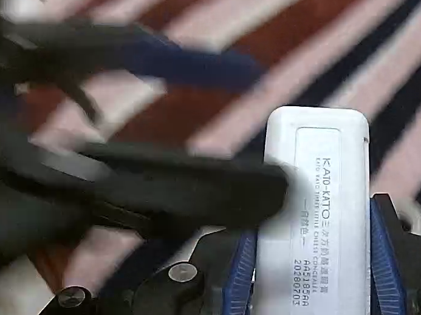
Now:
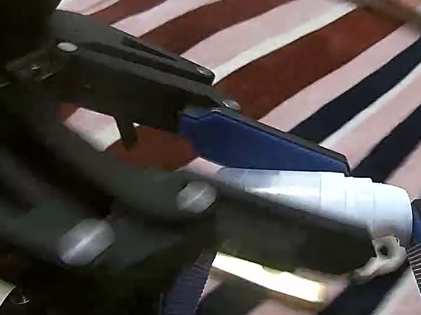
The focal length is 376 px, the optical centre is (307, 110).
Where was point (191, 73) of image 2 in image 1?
moved
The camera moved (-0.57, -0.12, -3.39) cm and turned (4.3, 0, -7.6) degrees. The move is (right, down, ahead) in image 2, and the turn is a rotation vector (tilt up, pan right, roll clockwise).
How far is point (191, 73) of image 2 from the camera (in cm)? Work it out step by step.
Same point in image 1: it moved, so can't triangulate
Depth ≈ 13.3 cm
